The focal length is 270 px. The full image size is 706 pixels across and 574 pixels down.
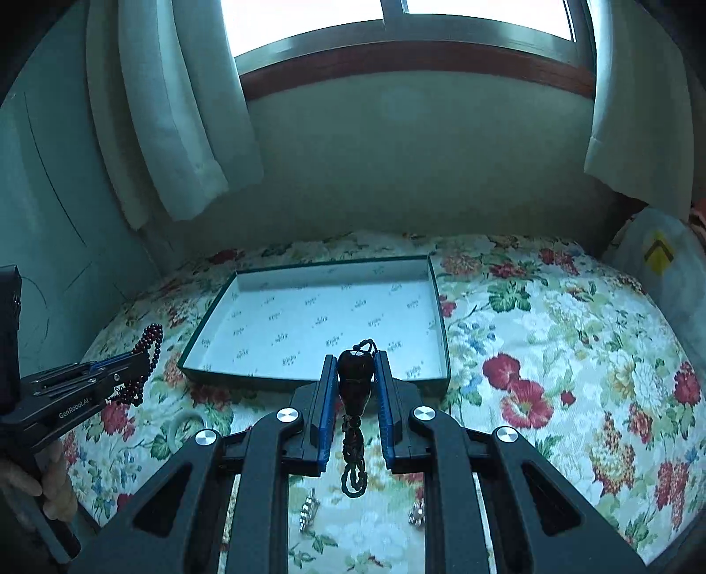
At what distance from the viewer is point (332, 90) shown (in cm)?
43.5

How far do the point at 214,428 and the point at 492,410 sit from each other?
0.308 m

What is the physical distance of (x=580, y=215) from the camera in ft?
1.638

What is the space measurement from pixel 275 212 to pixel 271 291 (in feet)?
0.897

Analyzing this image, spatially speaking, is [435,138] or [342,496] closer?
[342,496]

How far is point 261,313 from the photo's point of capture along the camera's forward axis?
402mm

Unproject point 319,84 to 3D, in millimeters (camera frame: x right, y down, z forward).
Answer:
(-75, -432, 428)

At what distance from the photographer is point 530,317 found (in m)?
0.312

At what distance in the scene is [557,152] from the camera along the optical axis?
16.69 inches

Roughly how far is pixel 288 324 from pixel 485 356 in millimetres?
265

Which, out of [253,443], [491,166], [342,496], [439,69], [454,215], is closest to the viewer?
[253,443]

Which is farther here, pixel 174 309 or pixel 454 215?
pixel 454 215

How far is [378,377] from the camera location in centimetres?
10.3

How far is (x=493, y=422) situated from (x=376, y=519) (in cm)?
14.4

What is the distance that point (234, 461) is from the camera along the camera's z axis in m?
0.063

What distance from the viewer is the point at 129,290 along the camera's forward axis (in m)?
0.625

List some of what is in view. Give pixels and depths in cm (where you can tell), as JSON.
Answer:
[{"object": "white bangle", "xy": [183, 428]}, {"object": "dark carved pendant", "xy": [355, 375], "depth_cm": 11.6}, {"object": "knotted cord", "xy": [353, 464]}]

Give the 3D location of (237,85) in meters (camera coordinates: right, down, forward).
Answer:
(-0.237, -0.417, 0.379)
